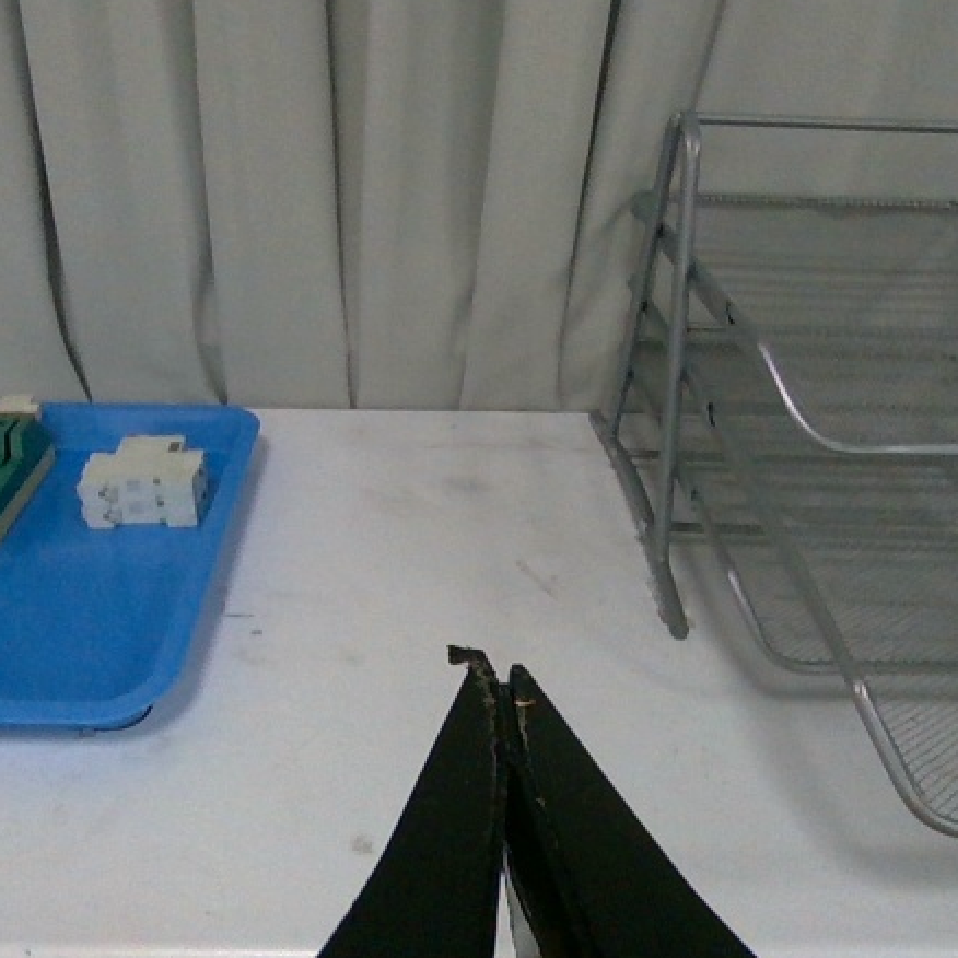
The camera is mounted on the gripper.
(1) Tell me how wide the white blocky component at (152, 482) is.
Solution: 8.3 cm.
